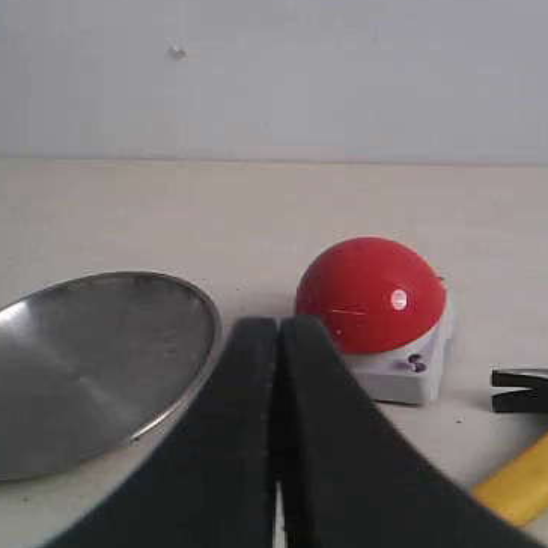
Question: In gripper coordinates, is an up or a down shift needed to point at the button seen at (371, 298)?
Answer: To aim directly at the button seen at (371, 298), the end effector must shift, in its own frame, down.

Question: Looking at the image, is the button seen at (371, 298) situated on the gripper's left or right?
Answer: Right, judging by the image.

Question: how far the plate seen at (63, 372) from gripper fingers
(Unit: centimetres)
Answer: The fingertips are 40.0 cm from the plate seen at (63, 372).

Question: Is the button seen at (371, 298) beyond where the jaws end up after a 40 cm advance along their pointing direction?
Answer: no

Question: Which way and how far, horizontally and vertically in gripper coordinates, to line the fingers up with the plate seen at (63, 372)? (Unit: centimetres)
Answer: To center the plate seen at (63, 372) on the tool axis, the gripper moves 13.2 cm to the left and 22.1 cm down.

